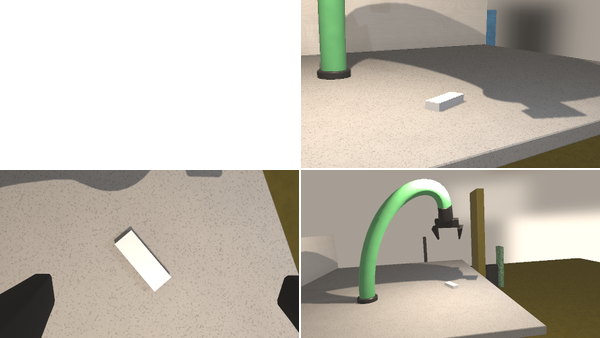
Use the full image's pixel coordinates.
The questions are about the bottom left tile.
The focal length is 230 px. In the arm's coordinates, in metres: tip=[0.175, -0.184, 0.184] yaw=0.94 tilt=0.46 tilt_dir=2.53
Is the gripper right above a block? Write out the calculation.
Block: at (143, 260)
Spot straight below the gripper: (142, 263)
Error right in the image ≈ 0.001 m
Error up in the image ≈ 0.004 m
Image right, in the arm's axes = (cos(yaw), sin(yaw)) = (cos(0.94), sin(0.94)) = (0.590, 0.808)
Image up, in the arm's axes = (-sin(yaw), cos(yaw)) = (-0.808, 0.590)
Move = error right × image right + error up × image up = 0.001 × (0.590, 0.808) + 0.004 × (-0.808, 0.590) = (-0.003, 0.003) m
Goal = tip + move = (0.175, -0.184) + (-0.003, 0.003) = (0.172, -0.181) m
Distance to move = √((-0.003)² + 0.003²) = 0.004 m
Lined up (within 0.02 m)? 0.004 < 0.02, so yes
